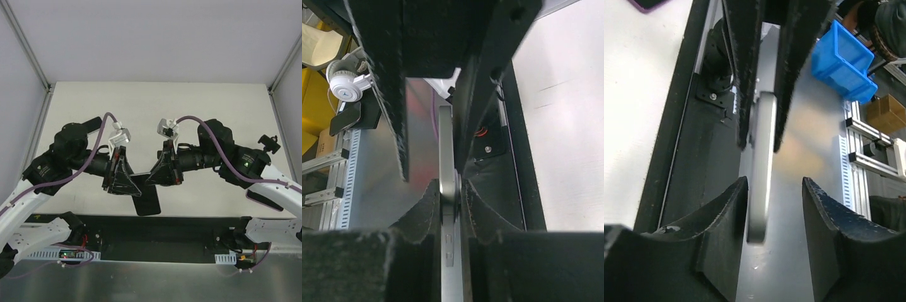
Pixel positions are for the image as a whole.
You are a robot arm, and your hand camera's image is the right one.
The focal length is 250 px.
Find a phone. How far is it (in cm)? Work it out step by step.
Location: (761, 143)
Edge pixels: (755, 243), (766, 92)
Span in pixels = √((766 - 755)² + (243 - 92)²) = 151 px
True span ≈ 6.9 cm
Distance from the camera = focal length × true span / span in pixels = 250 × 6.9 / 151 = 11.4 cm
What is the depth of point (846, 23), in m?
2.11
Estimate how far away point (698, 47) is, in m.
0.55
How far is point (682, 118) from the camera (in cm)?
48.2
